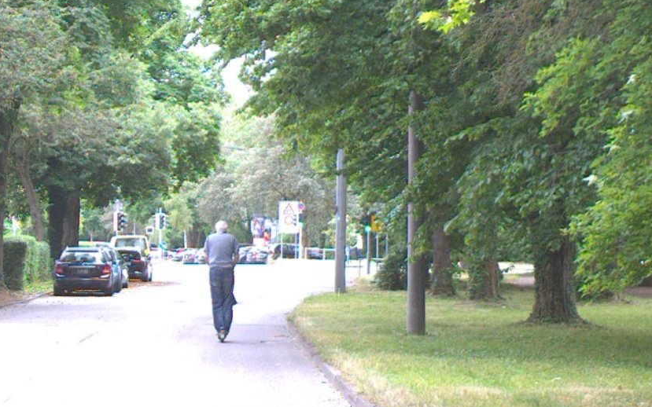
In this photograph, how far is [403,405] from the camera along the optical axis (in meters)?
24.0

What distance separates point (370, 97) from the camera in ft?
127

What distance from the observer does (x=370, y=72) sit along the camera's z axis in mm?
38132

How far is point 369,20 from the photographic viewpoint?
130 feet
